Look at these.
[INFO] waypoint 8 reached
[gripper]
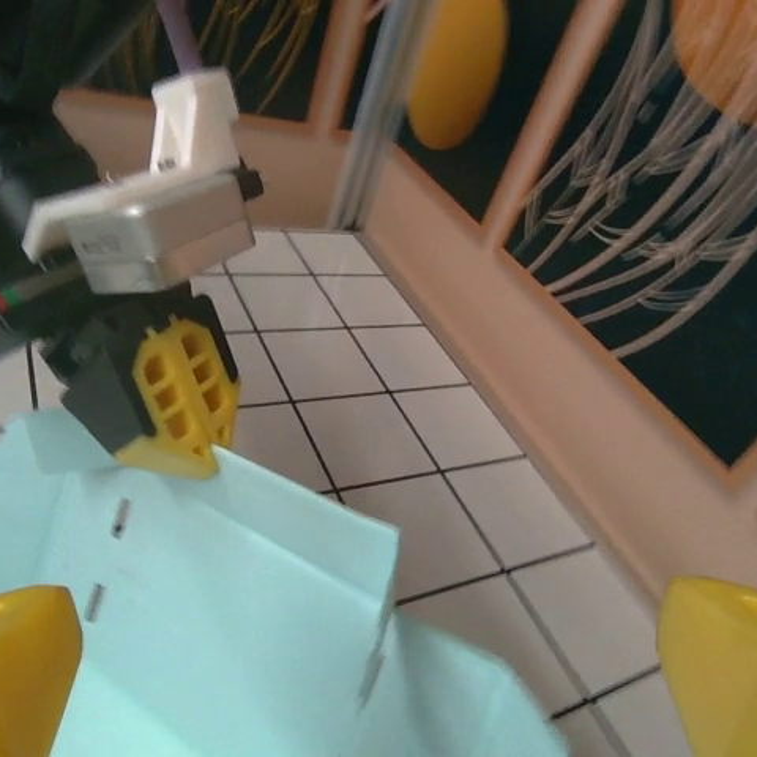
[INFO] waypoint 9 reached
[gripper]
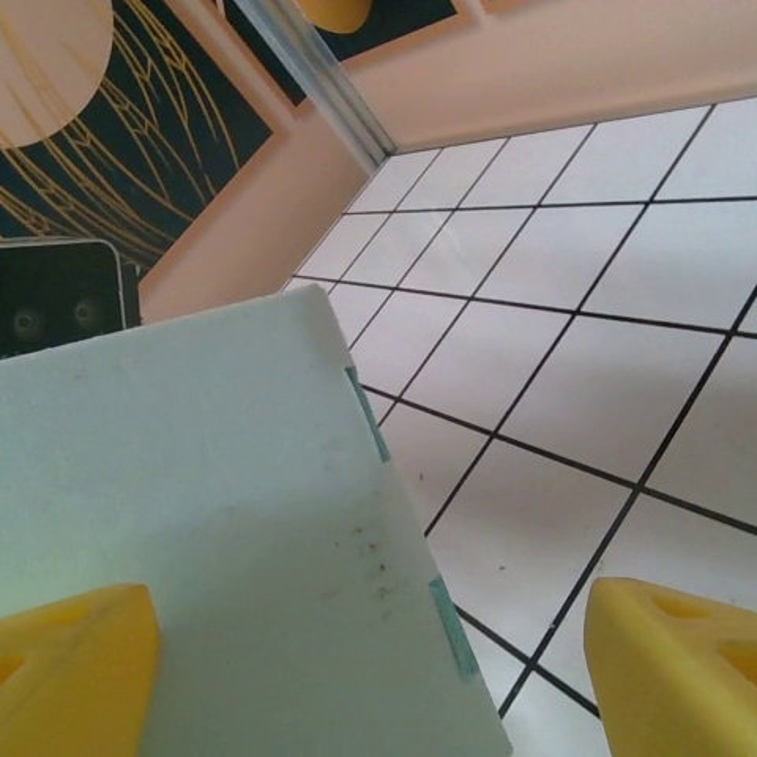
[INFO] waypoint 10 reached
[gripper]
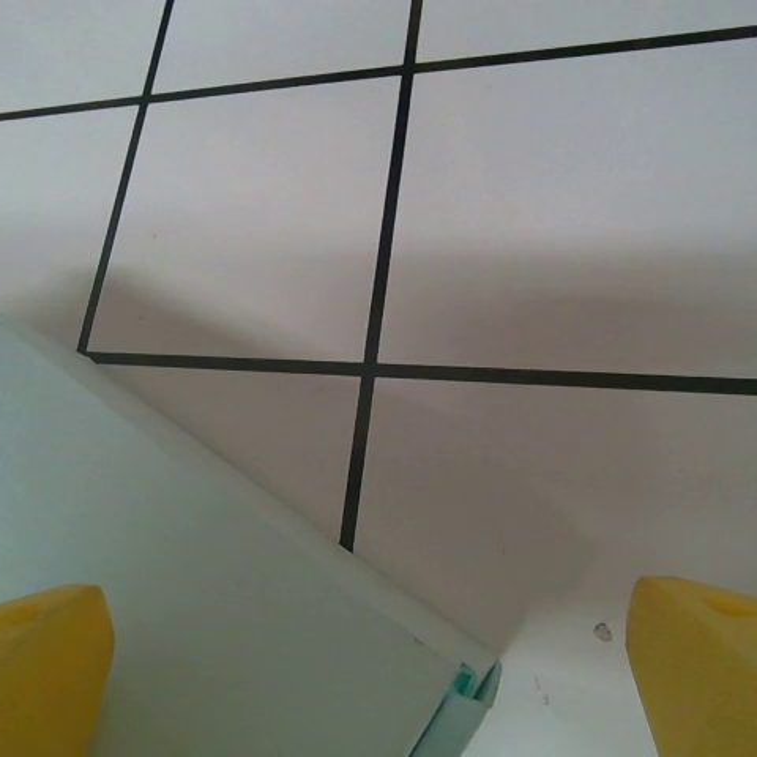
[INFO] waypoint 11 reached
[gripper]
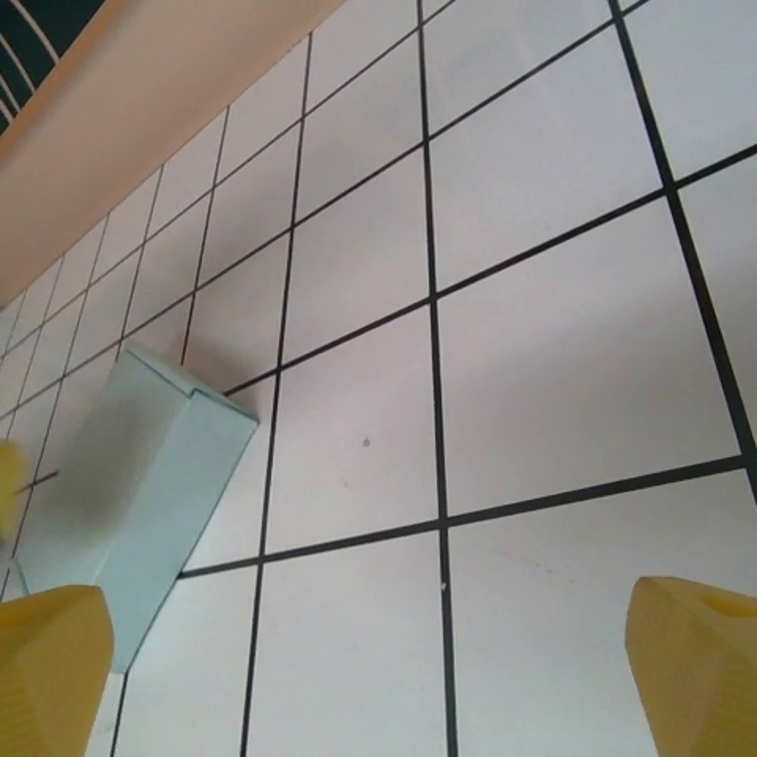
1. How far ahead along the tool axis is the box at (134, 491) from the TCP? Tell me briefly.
0.176 metres from the fingertips.
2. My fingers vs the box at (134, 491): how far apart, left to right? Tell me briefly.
0.107 metres left.
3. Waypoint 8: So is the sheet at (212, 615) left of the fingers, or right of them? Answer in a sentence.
For the sheet at (212, 615), it's left.
